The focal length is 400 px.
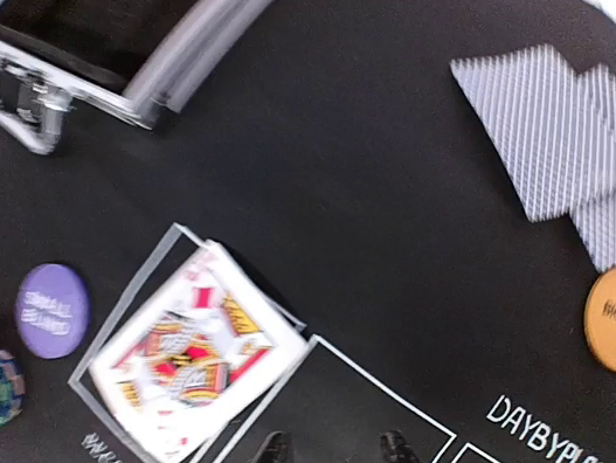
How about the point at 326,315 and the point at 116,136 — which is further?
the point at 116,136

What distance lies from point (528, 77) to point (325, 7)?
112 millimetres

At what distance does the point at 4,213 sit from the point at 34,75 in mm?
81

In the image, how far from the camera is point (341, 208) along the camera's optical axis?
164 mm

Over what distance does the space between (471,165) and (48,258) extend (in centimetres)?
21.1

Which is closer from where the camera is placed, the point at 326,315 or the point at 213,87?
the point at 326,315

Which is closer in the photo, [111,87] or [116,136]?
[111,87]

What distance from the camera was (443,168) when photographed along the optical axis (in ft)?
0.534

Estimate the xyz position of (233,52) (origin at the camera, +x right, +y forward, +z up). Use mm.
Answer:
(-40, 191, 93)

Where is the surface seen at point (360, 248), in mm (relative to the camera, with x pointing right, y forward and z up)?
(21, 159, -7)

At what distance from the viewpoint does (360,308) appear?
15.4 cm

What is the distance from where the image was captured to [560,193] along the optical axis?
142mm

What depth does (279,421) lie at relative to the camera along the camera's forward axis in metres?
0.147

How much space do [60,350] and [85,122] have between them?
0.122 m

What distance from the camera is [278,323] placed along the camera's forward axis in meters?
0.155

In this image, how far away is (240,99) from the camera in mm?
183

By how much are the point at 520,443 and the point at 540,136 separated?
13.3 centimetres

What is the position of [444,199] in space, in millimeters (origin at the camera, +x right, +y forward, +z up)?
(57, 160, 14)

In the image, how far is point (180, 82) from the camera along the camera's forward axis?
174mm

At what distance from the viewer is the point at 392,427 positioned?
14.1 cm

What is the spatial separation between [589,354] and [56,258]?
0.841 feet
